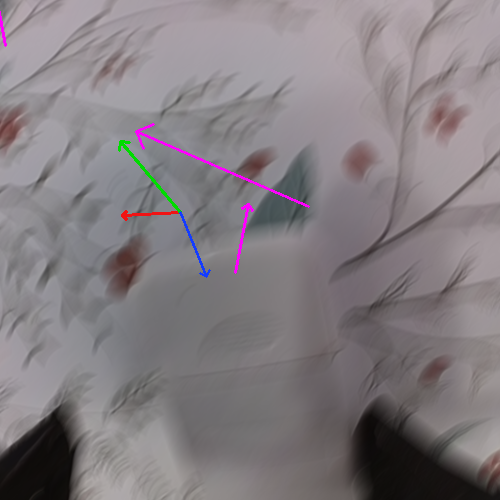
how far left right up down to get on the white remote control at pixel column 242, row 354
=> Approximately 0.2 inches to the right and 1.2 inches up.
